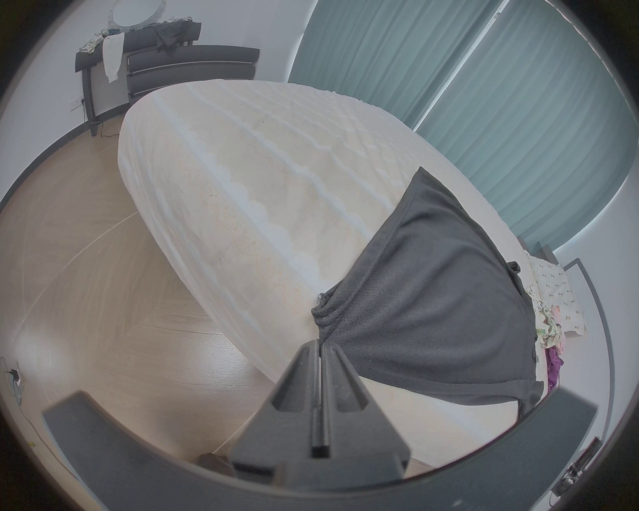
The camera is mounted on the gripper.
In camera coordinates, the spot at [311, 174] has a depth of 18.0 cm.
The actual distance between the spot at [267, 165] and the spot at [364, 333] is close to 17.5 cm.
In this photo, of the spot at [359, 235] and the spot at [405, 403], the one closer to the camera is the spot at [405, 403].
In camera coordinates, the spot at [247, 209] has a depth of 13.0 cm.
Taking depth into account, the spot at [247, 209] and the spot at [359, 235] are 10.1 cm apart.
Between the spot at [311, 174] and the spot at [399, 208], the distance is 11.4 cm.
